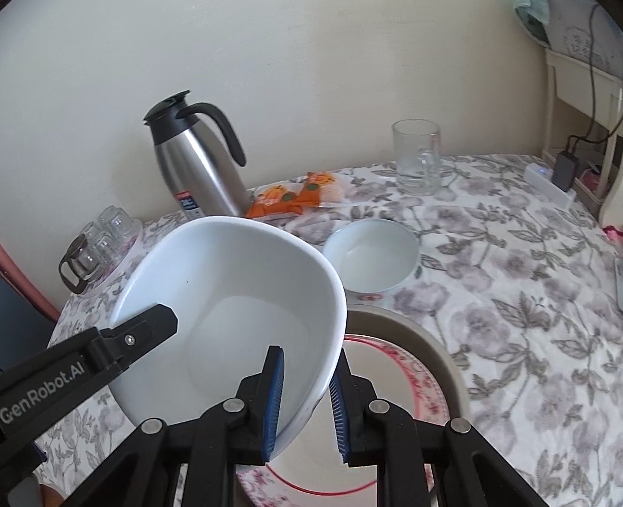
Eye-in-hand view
1. please estimate depth for the small bowl at (371, 254)
I need it in inches. Format: JSON
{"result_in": 13.0}
2. Range to the surface at (395, 99) in inches? Format: JSON
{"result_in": 18.5}
3. For this image, determine the depth of the surface at (109, 121). I need it in inches. Format: JSON
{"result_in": 18.3}
4. Now find how far the mug at (417, 157) is from the surface at (135, 401). I need it in inches. Format: JSON
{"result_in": 17.2}
5. Next: the mug at (417, 157) or the surface at (382, 271), which is closer to the camera? Format: JSON
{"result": "surface at (382, 271)"}
6. Which is at less depth: the surface at (337, 162) or the surface at (466, 478)? Format: JSON
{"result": "surface at (466, 478)"}
7. What's the distance to the surface at (135, 401) from the camera position in inches? Format: JSON
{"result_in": 3.6}
